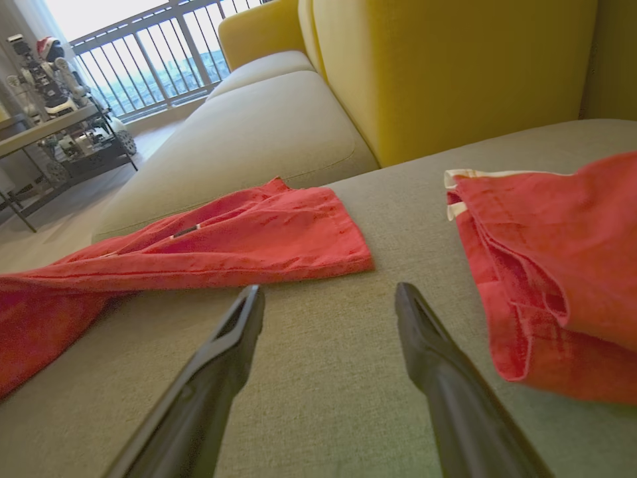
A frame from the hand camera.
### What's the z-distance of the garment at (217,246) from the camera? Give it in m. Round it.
0.28 m.

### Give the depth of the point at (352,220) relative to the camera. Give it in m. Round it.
0.27 m.

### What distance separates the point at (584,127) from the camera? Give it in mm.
382 mm.

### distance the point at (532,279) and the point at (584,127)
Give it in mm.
364 mm.

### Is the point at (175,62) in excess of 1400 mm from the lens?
Yes.

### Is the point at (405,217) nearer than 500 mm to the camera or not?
Yes.

